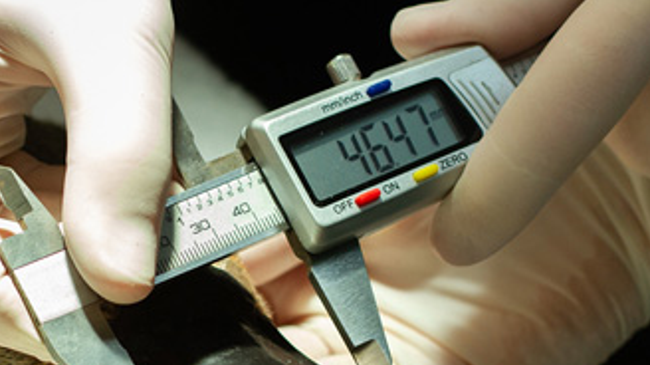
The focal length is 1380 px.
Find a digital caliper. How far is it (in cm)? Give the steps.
Pixel: (266, 197)
Edge pixels: (44, 340), (532, 62)
Span in pixels = √((532 - 44)² + (340 - 62)²) = 562 px
True span ≈ 12.4 cm
Distance from the camera = focal length × true span / span in pixels = 1380 × 12.4 / 562 = 30.4 cm
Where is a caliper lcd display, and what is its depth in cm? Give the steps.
Pixel: (379, 139)
Edge pixels: (296, 169), (464, 110)
Span in pixels = √((464 - 296)² + (169 - 110)²) = 178 px
True span ≈ 4.0 cm
Distance from the camera = focal length × true span / span in pixels = 1380 × 4.0 / 178 = 31.0 cm
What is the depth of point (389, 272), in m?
0.41
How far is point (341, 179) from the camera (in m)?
0.30
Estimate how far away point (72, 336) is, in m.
0.29
